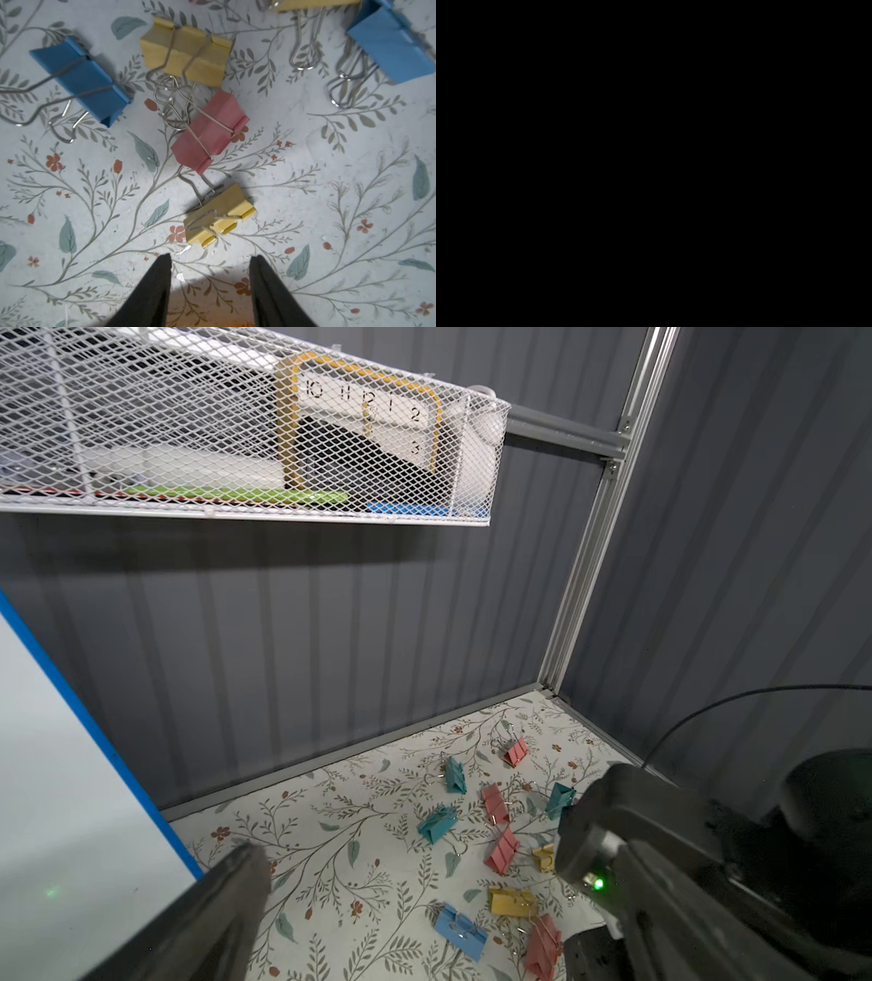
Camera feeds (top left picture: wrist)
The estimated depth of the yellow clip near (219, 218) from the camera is 4.9 inches.
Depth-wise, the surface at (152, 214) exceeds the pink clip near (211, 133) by 1.1 inches.
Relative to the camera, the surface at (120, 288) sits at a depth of 6.3 inches.
